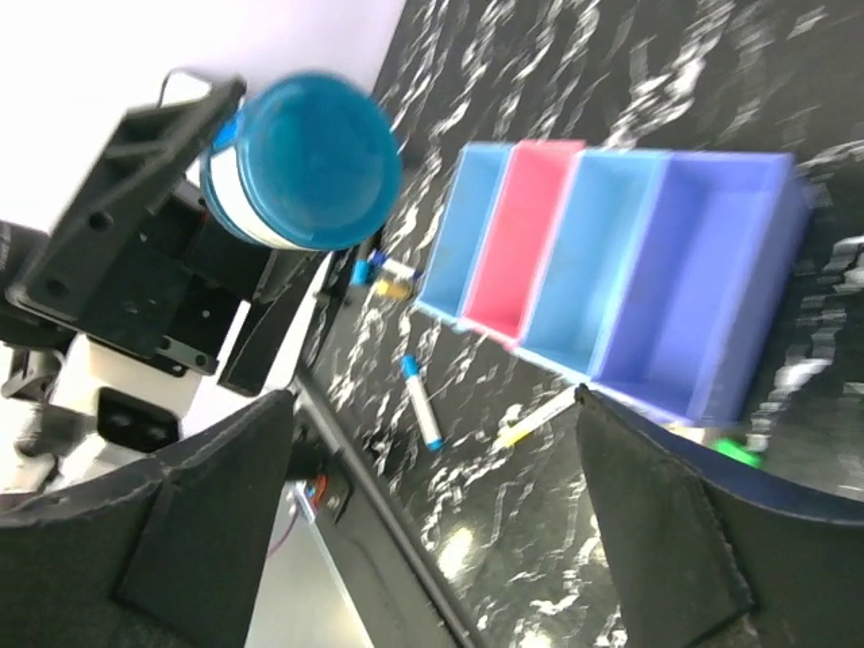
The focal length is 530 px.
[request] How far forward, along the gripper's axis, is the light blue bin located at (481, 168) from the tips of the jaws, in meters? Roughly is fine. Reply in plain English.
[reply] The light blue bin located at (481, 168) lies ahead of the gripper tips, along the gripper axis, by 0.36 m.
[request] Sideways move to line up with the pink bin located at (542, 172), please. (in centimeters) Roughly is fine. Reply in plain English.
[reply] The off-center distance of the pink bin located at (542, 172) from the gripper centerline is 9 cm right.
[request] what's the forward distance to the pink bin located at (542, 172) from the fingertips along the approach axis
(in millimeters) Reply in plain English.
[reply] The pink bin located at (542, 172) lies ahead of the gripper tips, along the gripper axis, by 318 mm.
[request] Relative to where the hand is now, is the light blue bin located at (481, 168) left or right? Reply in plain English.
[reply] To reach the light blue bin located at (481, 168), the hand has to go right.
